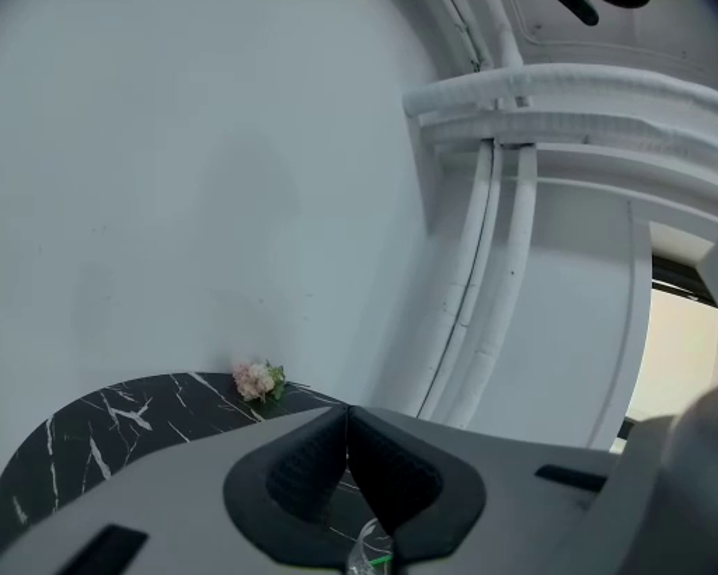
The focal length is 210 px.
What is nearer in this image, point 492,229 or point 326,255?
point 326,255

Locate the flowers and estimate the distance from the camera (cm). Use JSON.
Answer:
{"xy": [258, 380], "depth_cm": 48.4}

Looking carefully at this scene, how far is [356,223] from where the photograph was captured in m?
0.83

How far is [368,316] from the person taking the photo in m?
1.00

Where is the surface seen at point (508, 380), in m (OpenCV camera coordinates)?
(0.722, 0.431, 0.849)

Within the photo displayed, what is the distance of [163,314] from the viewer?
1.315 ft

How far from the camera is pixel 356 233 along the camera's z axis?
84.5 centimetres

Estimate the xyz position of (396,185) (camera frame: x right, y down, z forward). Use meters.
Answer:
(0.181, -0.491, 0.978)

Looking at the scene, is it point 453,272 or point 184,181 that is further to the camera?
point 453,272

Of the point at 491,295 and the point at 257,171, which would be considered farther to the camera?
the point at 491,295

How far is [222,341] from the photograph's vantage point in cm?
52.5

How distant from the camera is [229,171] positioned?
463 millimetres

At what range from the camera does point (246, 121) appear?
0.46 metres

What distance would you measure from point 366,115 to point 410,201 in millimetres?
477

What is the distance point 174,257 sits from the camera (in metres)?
0.41

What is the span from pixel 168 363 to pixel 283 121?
30.02 inches

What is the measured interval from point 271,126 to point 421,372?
1032 millimetres

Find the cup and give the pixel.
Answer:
(368,572)

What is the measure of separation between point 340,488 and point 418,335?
3.106ft
